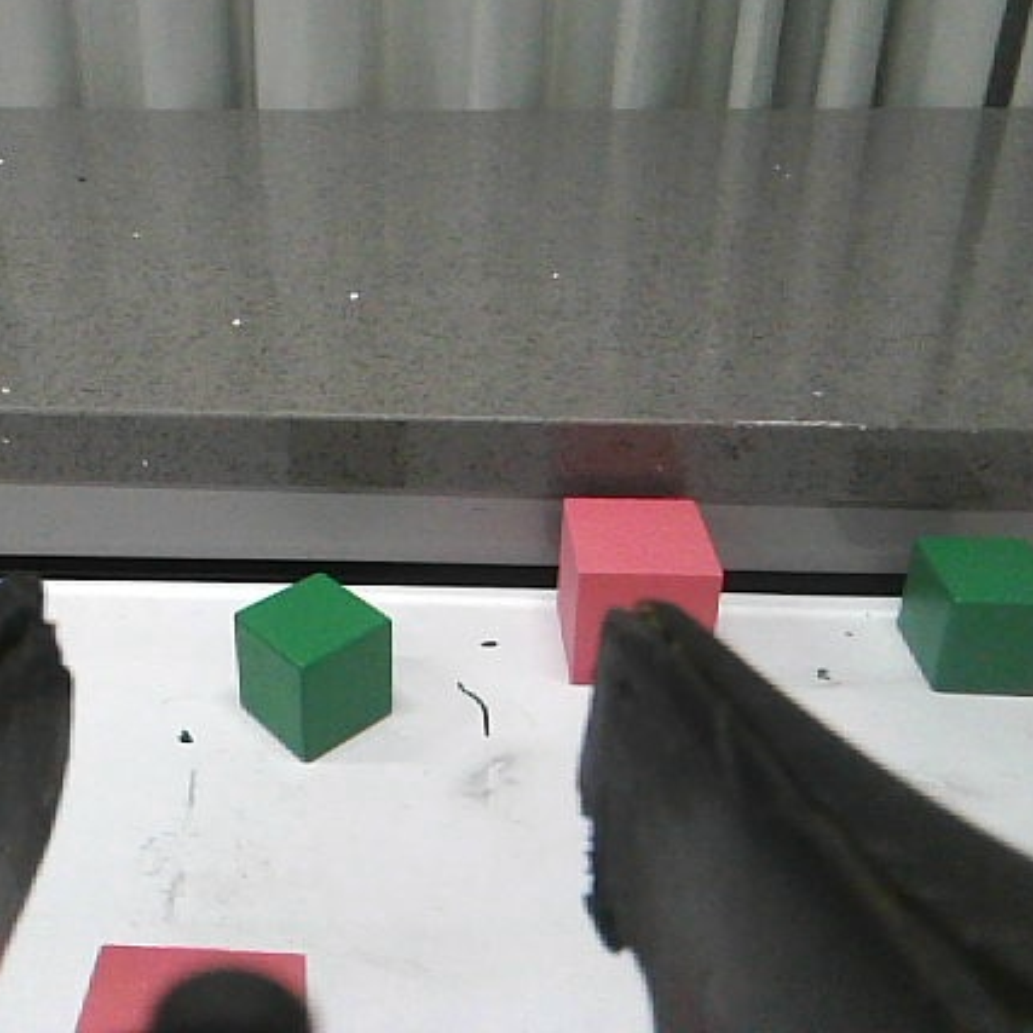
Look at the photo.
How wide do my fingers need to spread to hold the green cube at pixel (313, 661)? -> 2.5 in.
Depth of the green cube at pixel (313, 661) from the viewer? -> 18.3 in.
